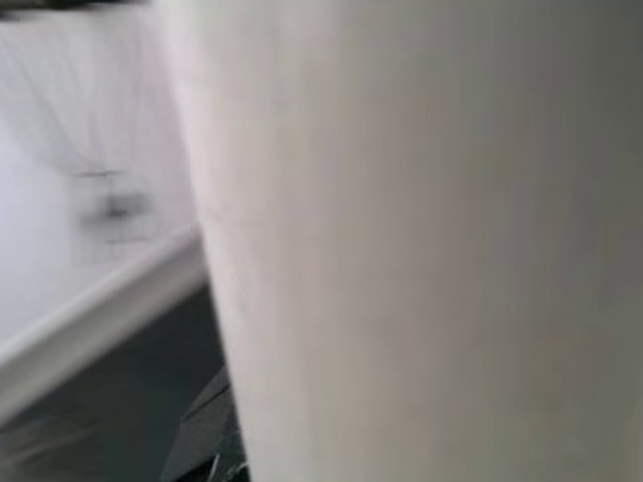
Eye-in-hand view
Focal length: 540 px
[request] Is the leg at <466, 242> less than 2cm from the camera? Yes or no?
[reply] No.
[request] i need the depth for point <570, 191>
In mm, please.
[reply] It's roughly 41mm from the lens.
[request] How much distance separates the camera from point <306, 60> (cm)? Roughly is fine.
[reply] 4cm.
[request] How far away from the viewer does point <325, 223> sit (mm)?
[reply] The depth is 48mm.
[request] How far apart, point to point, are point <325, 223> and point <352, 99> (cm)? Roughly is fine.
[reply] Somewhere around 1cm.
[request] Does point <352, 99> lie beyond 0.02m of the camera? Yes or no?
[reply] Yes.
